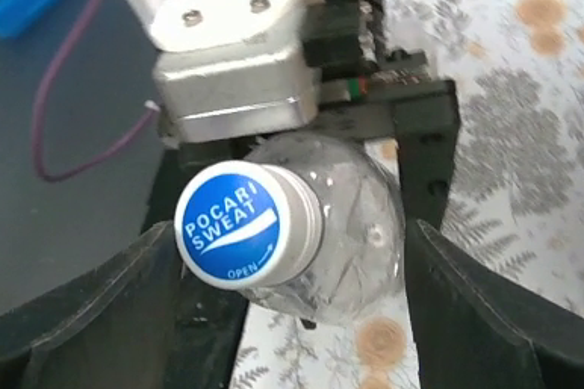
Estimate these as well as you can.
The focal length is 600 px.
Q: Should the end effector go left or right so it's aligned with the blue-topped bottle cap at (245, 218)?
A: left
